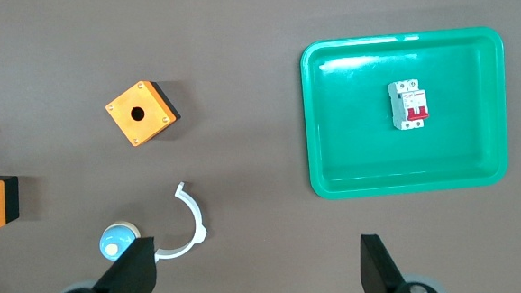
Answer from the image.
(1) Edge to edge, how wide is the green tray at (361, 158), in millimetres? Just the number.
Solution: 329
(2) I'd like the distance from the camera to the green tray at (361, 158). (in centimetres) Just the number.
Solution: 60.7
